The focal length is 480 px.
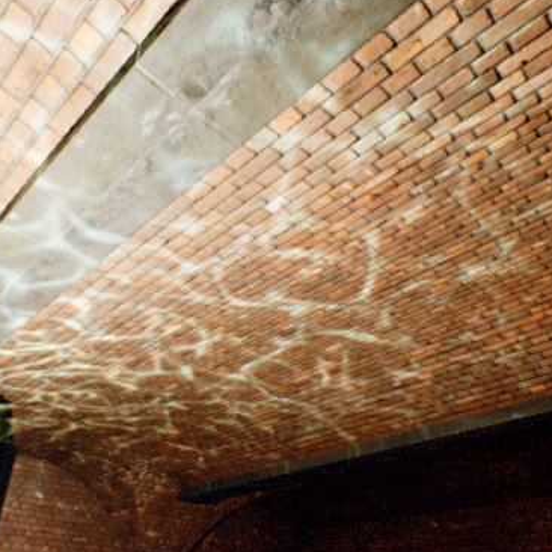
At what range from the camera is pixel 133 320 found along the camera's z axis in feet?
12.9

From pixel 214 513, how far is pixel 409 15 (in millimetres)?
8755

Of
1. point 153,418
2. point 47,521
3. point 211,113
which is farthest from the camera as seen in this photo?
point 47,521

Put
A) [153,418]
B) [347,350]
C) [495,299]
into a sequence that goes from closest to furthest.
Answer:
[495,299] → [347,350] → [153,418]

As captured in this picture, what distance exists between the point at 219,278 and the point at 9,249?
1452 mm

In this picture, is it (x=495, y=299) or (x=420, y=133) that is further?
(x=495, y=299)

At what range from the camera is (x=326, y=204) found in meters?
2.98

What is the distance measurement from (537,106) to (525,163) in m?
0.46

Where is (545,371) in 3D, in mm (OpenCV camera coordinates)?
(2511, 910, 4832)

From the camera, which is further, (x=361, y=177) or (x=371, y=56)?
(x=361, y=177)

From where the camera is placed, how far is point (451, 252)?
3663 millimetres

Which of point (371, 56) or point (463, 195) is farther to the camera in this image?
point (463, 195)

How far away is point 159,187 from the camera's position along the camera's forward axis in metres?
2.32

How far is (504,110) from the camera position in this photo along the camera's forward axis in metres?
2.56

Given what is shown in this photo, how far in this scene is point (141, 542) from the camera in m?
7.80

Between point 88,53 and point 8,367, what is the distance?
3.46 m

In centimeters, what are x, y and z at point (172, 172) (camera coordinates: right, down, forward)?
(-50, -49, 225)

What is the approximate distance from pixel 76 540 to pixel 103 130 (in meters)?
7.80

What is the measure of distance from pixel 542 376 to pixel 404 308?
1.71 meters

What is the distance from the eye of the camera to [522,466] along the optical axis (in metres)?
8.34

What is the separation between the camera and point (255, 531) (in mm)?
10495

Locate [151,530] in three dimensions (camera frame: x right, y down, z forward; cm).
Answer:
(-212, 429, 792)

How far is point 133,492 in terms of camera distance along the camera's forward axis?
756 centimetres
